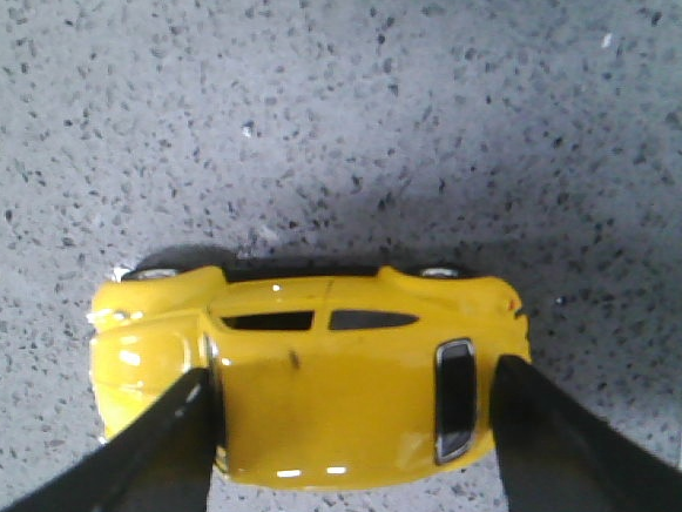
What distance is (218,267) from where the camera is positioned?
0.490 ft

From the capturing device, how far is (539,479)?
92 millimetres

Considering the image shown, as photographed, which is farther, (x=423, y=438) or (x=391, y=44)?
(x=391, y=44)

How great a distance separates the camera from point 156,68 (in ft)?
0.463

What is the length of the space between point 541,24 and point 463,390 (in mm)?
85

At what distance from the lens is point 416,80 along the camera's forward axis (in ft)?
0.449

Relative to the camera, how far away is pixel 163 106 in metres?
0.143

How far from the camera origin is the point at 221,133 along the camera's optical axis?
14.3 cm

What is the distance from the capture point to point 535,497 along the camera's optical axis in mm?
94

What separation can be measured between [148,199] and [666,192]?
127 mm

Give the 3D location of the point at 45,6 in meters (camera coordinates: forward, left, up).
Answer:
(0.140, 0.071, 0.060)

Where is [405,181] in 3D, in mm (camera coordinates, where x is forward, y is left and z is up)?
(142, -16, 18)

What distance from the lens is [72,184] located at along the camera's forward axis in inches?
5.84

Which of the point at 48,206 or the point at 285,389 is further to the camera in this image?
the point at 48,206

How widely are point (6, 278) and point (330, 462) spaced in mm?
101

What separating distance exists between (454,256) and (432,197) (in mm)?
16

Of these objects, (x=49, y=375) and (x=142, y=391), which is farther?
(x=49, y=375)

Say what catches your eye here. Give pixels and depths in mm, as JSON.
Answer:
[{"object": "beetle", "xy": [311, 379], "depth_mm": 112}]
